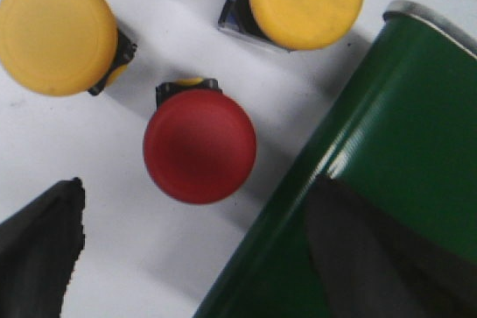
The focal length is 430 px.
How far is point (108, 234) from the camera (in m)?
0.221
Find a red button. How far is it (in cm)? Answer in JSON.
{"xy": [199, 137], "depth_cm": 14.3}
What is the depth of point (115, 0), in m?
0.209
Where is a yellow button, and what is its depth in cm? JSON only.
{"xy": [55, 27], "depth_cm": 13.5}
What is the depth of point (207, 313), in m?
0.161
